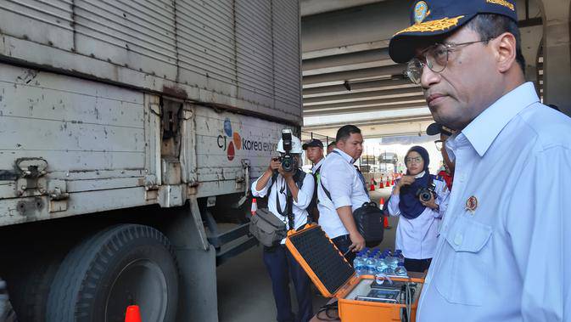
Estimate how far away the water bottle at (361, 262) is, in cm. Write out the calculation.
Edges: (360, 251), (360, 274)
Actual size: about 14.1 cm
Size in pixels = 274 - 251 = 23 px
Focal length: about 380 px
Depth = focal length * actual size / size in pixels = 380 * 14.1 / 23 = 233.0 cm
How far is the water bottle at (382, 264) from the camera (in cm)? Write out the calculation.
Edges: (381, 257), (381, 273)
Actual size: about 9.6 cm
Size in pixels = 273 - 257 = 16 px
Depth = focal length * actual size / size in pixels = 380 * 9.6 / 16 = 228.0 cm
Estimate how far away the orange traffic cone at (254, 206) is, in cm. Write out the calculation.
Edges: (254, 197), (253, 215)
Actual size: about 20.1 cm
Size in pixels = sqrt((254 - 253)^2 + (215 - 197)^2) = 18 px
Depth = focal length * actual size / size in pixels = 380 * 20.1 / 18 = 424.3 cm
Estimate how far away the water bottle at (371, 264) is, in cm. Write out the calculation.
Edges: (371, 254), (371, 274)
Actual size: about 12.0 cm
Size in pixels = 274 - 254 = 20 px
Depth = focal length * actual size / size in pixels = 380 * 12.0 / 20 = 228.0 cm
